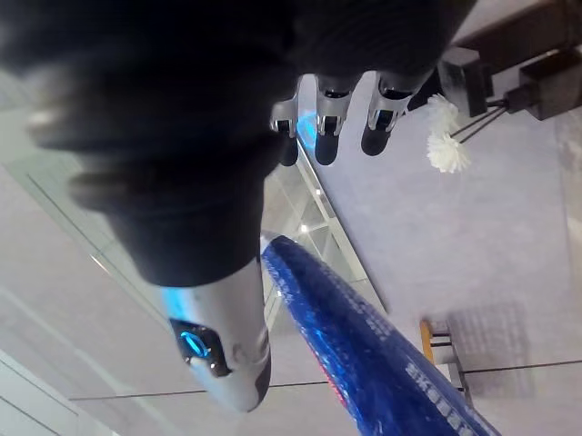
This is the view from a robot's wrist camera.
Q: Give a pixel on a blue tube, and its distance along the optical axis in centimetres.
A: (x=365, y=354), 11 centimetres
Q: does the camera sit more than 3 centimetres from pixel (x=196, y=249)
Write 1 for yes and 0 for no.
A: 1
